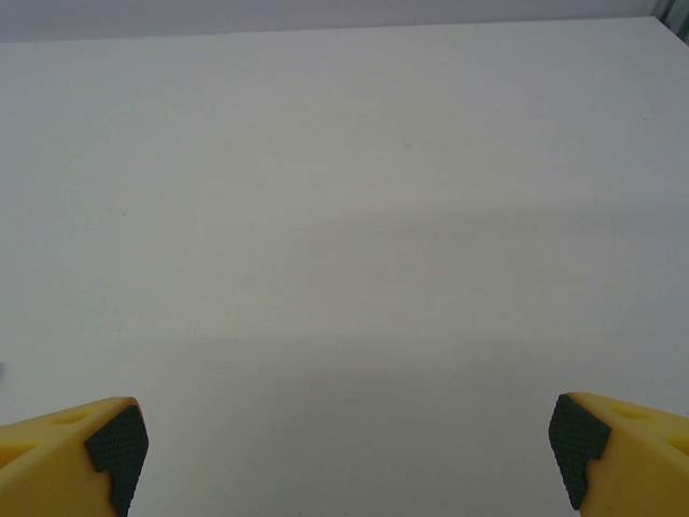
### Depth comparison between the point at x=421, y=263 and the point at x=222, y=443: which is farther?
The point at x=421, y=263

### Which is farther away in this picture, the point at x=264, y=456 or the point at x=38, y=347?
The point at x=38, y=347

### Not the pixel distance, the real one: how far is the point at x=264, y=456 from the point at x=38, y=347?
About 112 mm

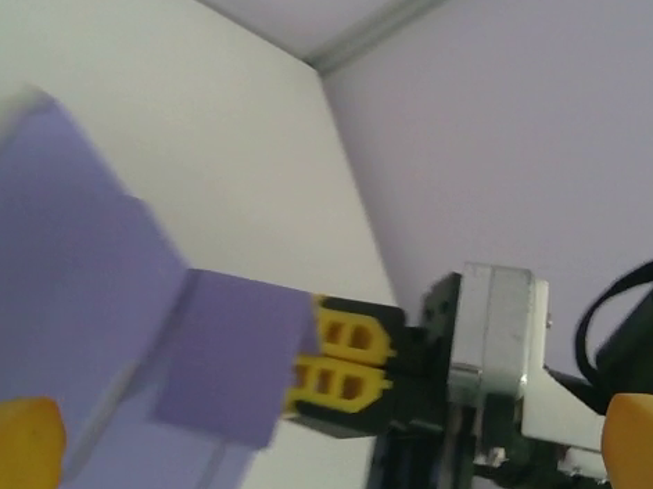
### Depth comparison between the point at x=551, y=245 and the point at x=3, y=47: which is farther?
The point at x=551, y=245

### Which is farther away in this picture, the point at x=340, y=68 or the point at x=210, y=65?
The point at x=340, y=68

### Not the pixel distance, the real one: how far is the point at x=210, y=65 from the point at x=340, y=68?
About 327 mm

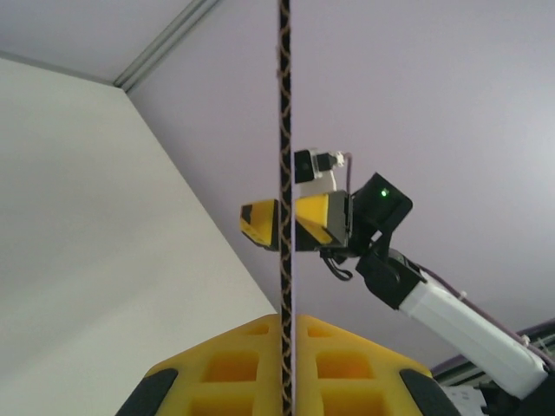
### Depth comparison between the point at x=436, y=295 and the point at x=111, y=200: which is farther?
The point at x=111, y=200

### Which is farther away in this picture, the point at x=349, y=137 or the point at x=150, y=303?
The point at x=349, y=137

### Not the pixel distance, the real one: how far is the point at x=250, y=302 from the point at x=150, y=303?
About 291 mm

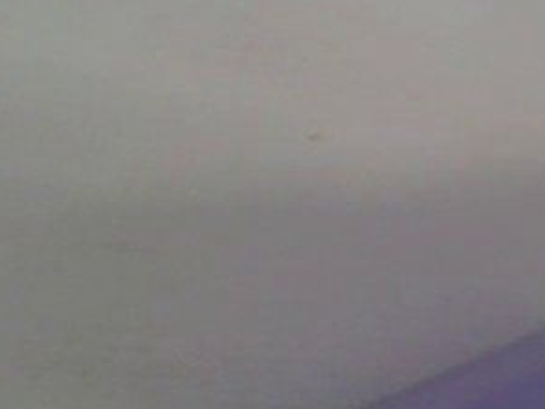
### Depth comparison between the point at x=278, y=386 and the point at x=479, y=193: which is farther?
The point at x=479, y=193

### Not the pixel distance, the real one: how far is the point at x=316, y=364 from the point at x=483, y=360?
About 62 mm

